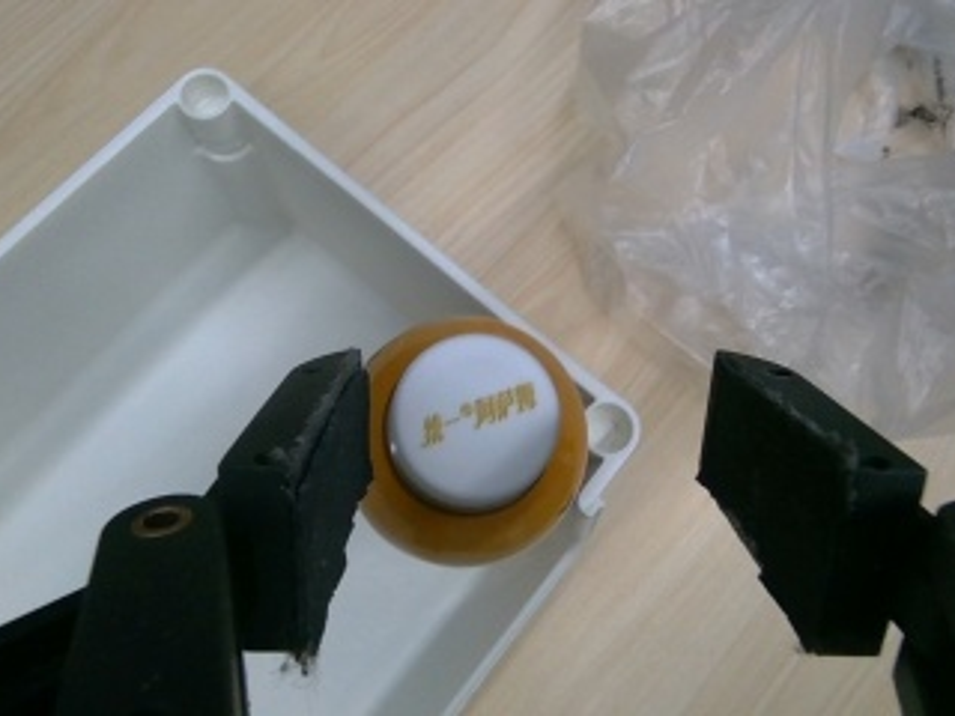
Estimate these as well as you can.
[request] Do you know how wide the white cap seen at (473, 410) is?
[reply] 2.9 cm
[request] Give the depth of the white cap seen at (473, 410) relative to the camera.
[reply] 11.1 cm
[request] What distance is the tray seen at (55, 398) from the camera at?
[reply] 26.5 cm
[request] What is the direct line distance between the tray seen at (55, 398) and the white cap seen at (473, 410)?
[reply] 23.2 cm
